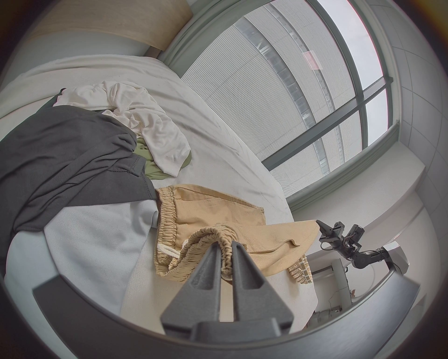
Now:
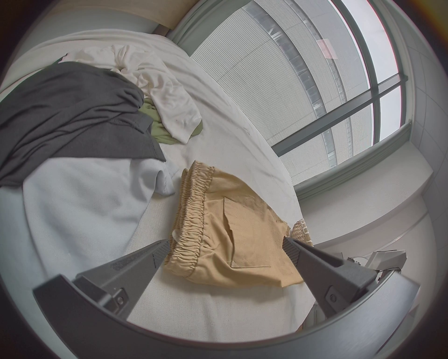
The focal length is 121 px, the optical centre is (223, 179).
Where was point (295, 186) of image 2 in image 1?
[287, 198]
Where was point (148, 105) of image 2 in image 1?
[141, 145]
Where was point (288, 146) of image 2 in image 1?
[281, 158]
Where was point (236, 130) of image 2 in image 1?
[224, 153]
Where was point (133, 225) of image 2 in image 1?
[136, 254]
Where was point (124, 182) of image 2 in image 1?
[126, 222]
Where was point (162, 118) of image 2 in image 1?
[154, 156]
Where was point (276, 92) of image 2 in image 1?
[263, 110]
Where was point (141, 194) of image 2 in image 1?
[141, 230]
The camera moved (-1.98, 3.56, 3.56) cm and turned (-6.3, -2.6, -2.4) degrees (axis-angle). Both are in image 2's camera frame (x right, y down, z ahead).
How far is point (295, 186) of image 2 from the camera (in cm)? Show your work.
Same point in image 1: (287, 198)
Lens distortion: too large to triangulate
Depth ~ 169.3 cm
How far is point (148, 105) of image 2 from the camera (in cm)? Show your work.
Same point in image 1: (141, 145)
Lens distortion: too large to triangulate
Depth ~ 18.0 cm
